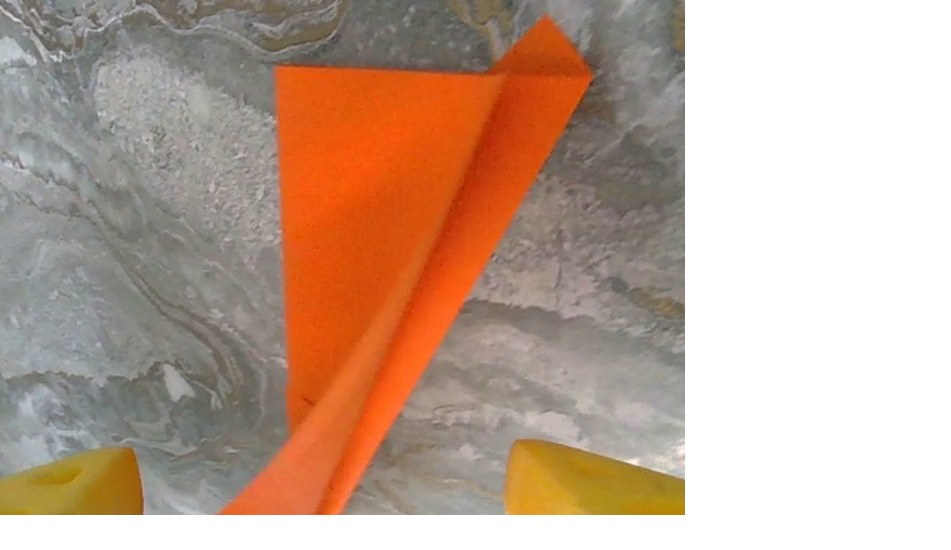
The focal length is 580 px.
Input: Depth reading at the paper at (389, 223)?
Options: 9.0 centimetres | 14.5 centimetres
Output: 14.5 centimetres
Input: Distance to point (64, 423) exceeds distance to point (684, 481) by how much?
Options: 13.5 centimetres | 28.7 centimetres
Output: 28.7 centimetres
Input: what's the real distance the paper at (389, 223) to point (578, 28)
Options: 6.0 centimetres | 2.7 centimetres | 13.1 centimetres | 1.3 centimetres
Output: 6.0 centimetres
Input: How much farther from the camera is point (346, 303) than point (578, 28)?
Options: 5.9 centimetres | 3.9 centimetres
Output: 5.9 centimetres
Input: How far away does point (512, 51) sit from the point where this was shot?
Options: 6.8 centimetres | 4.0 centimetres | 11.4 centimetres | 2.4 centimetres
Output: 11.4 centimetres
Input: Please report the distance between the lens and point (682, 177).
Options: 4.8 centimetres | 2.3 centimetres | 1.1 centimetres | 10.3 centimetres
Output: 10.3 centimetres
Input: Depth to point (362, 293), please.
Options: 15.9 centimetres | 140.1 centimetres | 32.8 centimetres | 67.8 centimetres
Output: 15.9 centimetres
